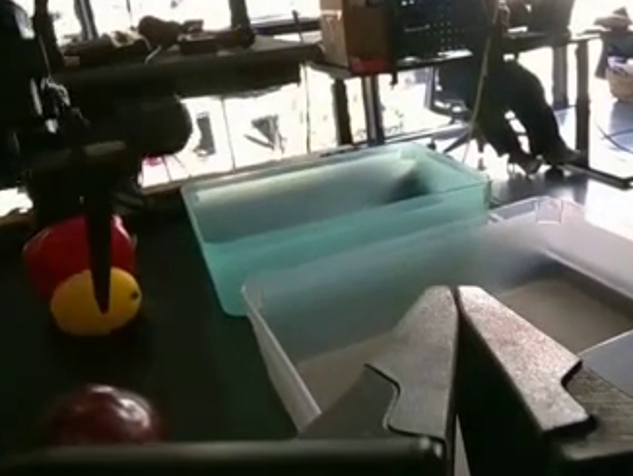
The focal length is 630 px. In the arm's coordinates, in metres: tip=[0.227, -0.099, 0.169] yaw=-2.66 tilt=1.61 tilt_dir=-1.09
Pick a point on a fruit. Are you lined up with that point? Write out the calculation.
Fruit: pixel (103, 414)
Spot straight below the gripper: below the picture
Error right in the picture: about -0.159 m
Error up in the picture: about 0.149 m
Picture right, in the arm's axes = (cos(yaw), sin(yaw)) = (cos(-2.66), sin(-2.66)) = (-0.886, -0.463)
Picture up, in the arm's axes = (-sin(yaw), cos(yaw)) = (0.463, -0.886)
Move = error right * picture right + error up * picture up = -0.159 * (-0.886, -0.463) + 0.149 * (0.463, -0.886) = (0.210, -0.058) m
Goal = tip + move = (0.227, -0.099) + (0.210, -0.058) = (0.437, -0.157) m
Distance to move = sqrt(0.210^2 + (-0.058)^2) = 0.218 m
Lined up (within 0.02 m)? 0.218 >= 0.02, so no
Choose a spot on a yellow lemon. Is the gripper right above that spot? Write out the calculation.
Yellow lemon: pixel (82, 319)
Spot straight below the gripper: below the picture
Error right in the picture: about -0.264 m
Error up in the picture: about 0.321 m
Picture right, in the arm's axes = (cos(yaw), sin(yaw)) = (cos(-2.66), sin(-2.66)) = (-0.886, -0.463)
Picture up, in the arm's axes = (-sin(yaw), cos(yaw)) = (0.463, -0.886)
Move = error right * picture right + error up * picture up = -0.264 * (-0.886, -0.463) + 0.321 * (0.463, -0.886) = (0.383, -0.162) m
Goal = tip + move = (0.227, -0.099) + (0.383, -0.162) = (0.610, -0.261) m
Distance to move = sqrt(0.383^2 + (-0.162)^2) = 0.416 m
Lined up (within 0.02 m)? 0.416 >= 0.02, so no
